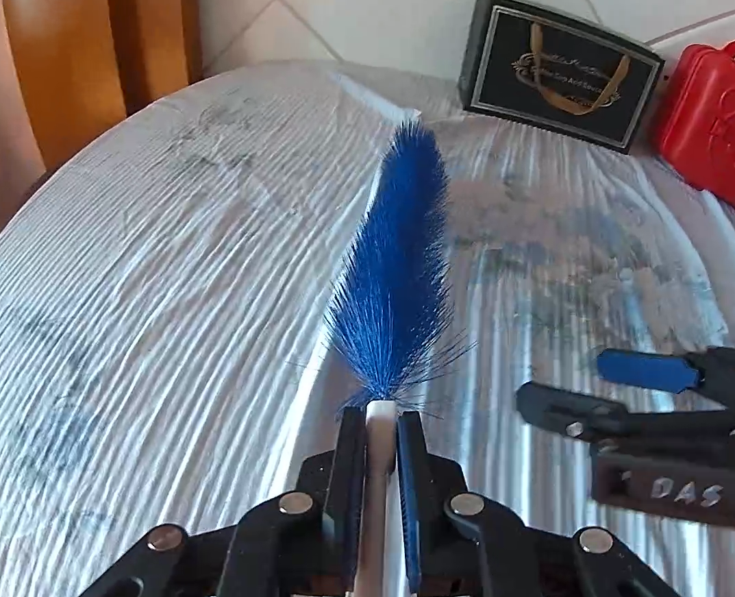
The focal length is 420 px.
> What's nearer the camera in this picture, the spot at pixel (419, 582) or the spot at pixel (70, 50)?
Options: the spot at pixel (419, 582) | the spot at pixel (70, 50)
the spot at pixel (419, 582)
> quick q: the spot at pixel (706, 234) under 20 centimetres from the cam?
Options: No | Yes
No
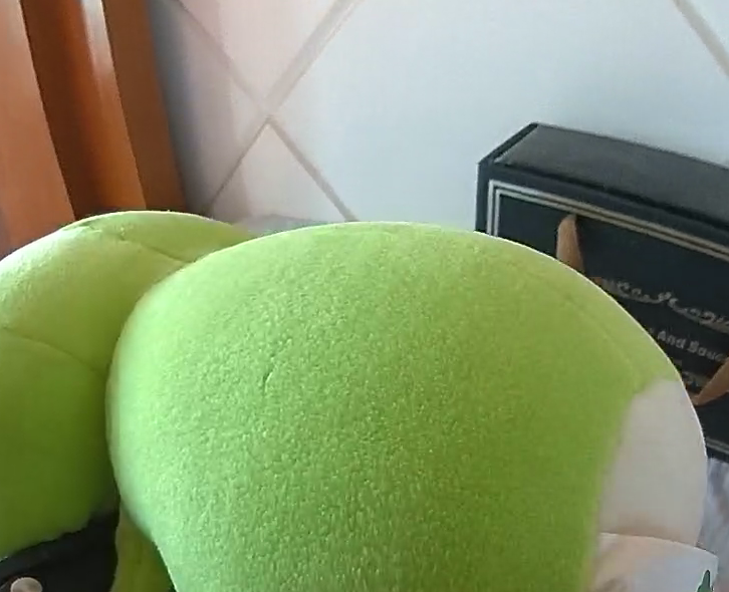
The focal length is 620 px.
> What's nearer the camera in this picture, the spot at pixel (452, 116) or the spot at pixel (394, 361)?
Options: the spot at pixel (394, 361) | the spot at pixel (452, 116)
the spot at pixel (394, 361)
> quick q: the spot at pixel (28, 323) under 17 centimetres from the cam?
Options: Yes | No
Yes
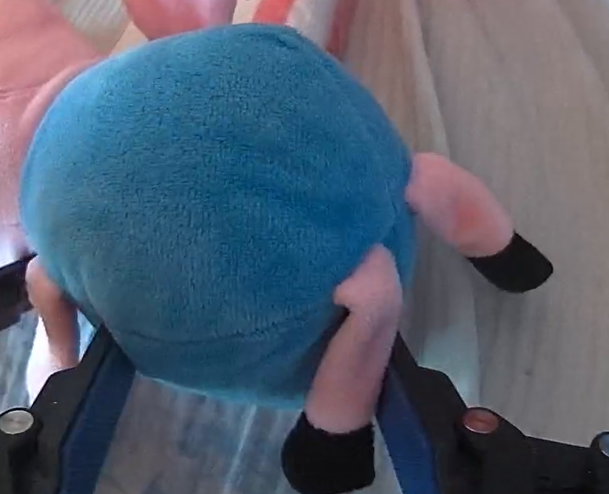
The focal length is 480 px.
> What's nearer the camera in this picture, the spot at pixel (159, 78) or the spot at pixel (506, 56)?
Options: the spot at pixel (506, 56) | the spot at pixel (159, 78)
the spot at pixel (159, 78)
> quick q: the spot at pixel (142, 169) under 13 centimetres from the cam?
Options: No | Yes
Yes
